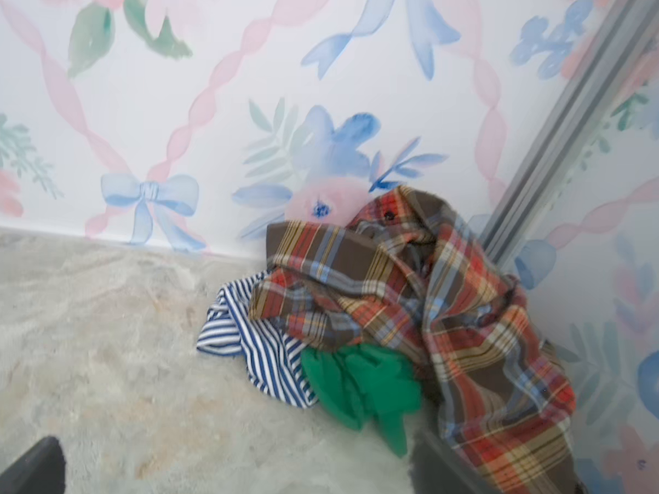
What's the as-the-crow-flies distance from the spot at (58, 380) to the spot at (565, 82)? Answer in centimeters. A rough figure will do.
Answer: 65 cm
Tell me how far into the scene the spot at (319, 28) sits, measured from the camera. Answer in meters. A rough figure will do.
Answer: 0.43 m
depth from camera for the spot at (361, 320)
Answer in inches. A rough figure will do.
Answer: 16 in
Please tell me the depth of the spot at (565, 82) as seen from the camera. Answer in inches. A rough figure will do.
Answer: 20 in
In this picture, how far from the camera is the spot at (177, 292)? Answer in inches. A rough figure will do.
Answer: 18 in
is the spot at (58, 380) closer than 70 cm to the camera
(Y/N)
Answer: Y
